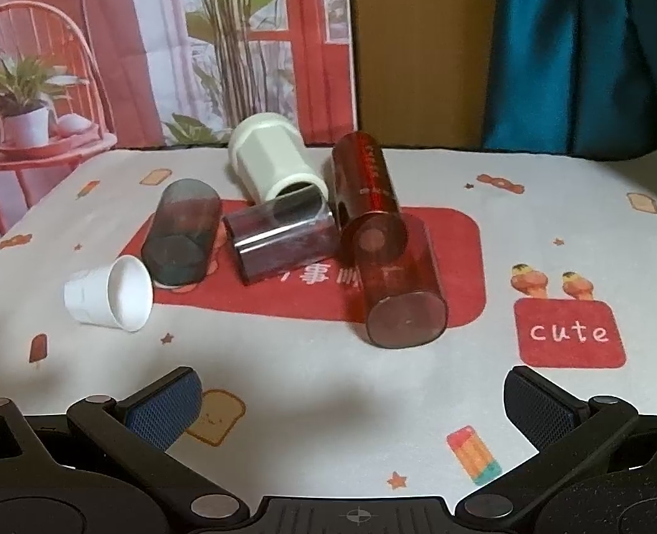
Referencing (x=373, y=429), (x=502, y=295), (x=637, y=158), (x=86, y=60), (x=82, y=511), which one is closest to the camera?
(x=82, y=511)

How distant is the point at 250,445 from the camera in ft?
0.94

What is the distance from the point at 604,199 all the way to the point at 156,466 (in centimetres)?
54.0

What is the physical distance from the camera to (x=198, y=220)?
1.336ft

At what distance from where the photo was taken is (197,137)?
83.6 centimetres

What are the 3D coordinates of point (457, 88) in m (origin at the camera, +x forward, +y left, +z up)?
(0.597, -0.177, 0.250)

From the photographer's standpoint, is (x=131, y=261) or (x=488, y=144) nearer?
(x=131, y=261)

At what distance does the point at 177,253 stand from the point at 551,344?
1.041 ft

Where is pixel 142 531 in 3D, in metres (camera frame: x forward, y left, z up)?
(0.050, 0.025, -0.034)

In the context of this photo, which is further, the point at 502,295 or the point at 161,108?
the point at 161,108

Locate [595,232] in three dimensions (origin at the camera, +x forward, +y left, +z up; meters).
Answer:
(0.421, -0.273, 0.035)

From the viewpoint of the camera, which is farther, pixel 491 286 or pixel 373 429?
pixel 491 286

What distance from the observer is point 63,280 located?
0.44 meters

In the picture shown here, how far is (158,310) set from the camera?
1.278ft

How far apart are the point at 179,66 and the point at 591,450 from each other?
842mm

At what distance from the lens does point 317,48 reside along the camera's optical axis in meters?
0.72

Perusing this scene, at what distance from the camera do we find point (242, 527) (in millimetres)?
54

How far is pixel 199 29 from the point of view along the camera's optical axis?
2.294 ft

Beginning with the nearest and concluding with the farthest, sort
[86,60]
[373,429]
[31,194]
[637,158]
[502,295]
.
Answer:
[373,429] < [502,295] < [637,158] < [86,60] < [31,194]

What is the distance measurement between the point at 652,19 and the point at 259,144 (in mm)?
445

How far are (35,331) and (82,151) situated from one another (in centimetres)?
59.6

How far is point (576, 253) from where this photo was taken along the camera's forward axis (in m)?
0.40

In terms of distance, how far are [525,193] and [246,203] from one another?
31.6cm
